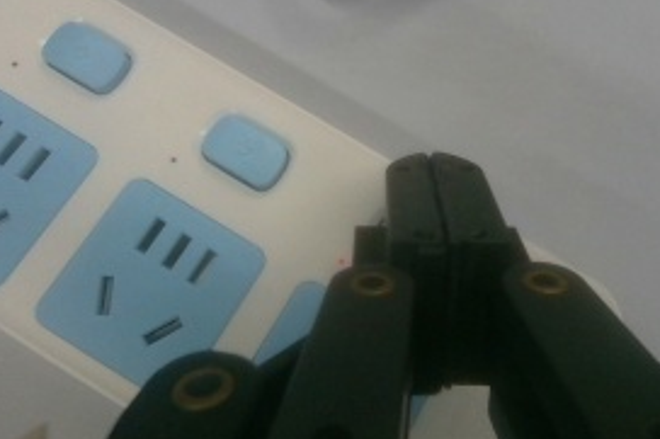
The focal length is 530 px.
**If the centre marker had to be moved to sit on the power strip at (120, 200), should the marker go left or right?**
Left

**Swinging the camera to the right, is the power strip lost from view earlier or later than the middle of the current shot?**
Earlier

